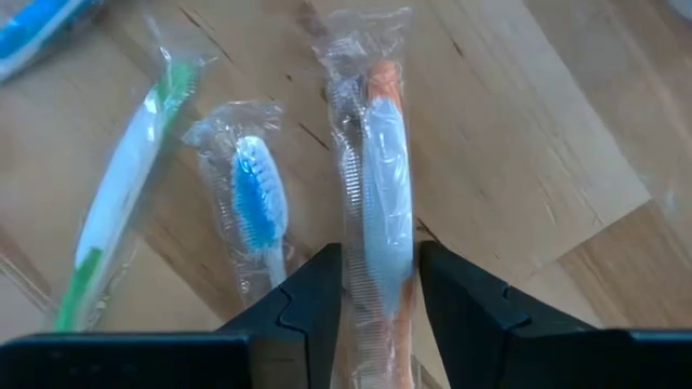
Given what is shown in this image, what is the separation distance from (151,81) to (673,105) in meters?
0.145

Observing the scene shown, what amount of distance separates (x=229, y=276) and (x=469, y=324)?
0.256 ft

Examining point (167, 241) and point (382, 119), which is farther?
point (167, 241)

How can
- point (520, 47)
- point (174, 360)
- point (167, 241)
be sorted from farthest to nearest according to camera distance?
point (167, 241) → point (520, 47) → point (174, 360)

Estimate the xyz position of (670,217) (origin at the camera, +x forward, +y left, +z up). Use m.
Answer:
(0.102, -0.093, -0.007)

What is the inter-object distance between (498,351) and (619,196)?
71 millimetres

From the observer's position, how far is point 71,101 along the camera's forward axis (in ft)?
0.338

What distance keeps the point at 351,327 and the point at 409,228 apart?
0.042m

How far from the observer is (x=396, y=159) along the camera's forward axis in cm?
9.4

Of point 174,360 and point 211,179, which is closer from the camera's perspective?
point 174,360

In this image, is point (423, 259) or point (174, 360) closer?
point (174, 360)

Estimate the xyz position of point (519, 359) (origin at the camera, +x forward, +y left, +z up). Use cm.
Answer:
(5.5, -2.6, -2.6)

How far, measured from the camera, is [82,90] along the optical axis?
102mm

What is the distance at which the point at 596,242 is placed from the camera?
0.345ft

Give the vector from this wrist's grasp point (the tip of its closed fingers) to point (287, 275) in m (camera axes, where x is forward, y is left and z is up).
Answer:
(0.002, 0.032, -0.007)

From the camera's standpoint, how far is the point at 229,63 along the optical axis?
98mm

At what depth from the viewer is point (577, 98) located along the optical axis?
95mm

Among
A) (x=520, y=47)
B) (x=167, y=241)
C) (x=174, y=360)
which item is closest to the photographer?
(x=174, y=360)

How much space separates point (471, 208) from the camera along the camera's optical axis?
10.5 cm

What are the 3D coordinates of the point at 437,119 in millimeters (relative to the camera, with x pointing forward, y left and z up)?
(99, -24, 21)

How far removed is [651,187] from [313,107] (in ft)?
0.328

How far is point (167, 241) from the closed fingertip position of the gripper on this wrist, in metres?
0.071

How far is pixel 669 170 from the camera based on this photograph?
0.324 feet

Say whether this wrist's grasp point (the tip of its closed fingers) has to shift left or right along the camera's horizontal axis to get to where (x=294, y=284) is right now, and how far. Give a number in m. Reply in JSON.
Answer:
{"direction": "left", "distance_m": 0.023}

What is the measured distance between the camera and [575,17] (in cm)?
9.0

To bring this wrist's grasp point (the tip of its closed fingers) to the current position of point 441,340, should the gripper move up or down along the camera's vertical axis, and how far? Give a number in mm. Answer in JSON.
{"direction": "down", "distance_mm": 18}
